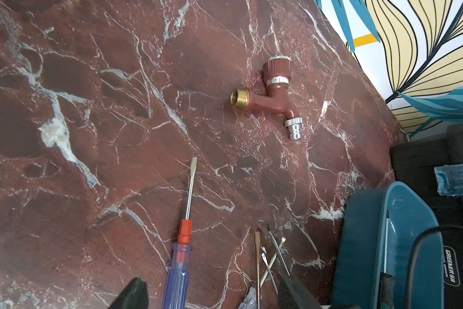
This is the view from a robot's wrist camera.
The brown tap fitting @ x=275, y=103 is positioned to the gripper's right.
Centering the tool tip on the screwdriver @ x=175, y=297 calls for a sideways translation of four centimetres to the left.
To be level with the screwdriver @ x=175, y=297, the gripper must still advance seven centimetres.
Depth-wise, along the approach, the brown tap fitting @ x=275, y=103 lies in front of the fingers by twenty-three centimetres.
